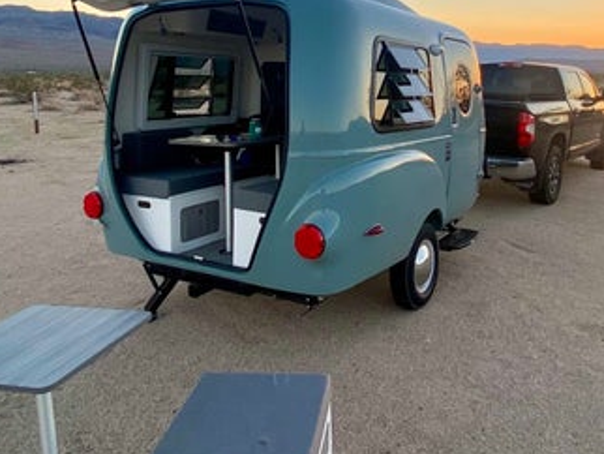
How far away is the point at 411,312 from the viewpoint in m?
5.03

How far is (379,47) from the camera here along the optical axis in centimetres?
414

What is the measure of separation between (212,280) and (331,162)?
3.80ft

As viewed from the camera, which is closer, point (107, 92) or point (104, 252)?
point (107, 92)

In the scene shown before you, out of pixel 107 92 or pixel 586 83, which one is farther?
pixel 586 83

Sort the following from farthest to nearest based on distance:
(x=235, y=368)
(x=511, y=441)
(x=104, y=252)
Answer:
(x=104, y=252) → (x=235, y=368) → (x=511, y=441)

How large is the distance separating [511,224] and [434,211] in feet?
9.23

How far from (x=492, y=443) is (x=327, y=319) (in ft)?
5.93

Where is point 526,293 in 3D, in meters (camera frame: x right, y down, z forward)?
(1.90, 0.55, 5.32)

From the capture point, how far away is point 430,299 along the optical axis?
5257 millimetres

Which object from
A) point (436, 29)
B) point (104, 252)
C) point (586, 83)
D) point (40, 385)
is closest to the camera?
point (40, 385)

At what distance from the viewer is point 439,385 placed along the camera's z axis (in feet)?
13.0

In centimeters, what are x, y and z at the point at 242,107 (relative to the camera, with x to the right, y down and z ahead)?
(-55, -116, 608)

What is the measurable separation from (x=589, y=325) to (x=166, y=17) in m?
3.90

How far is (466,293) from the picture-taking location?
5.39 meters

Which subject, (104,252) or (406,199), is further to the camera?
(104,252)

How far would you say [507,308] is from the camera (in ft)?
16.5

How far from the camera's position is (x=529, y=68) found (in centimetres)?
861

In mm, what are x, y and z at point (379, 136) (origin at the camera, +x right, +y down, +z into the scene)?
(532, -619, 4184)

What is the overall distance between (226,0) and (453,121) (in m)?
2.33

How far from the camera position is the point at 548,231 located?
7.10m

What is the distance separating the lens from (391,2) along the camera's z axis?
16.1 feet

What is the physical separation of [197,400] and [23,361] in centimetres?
67
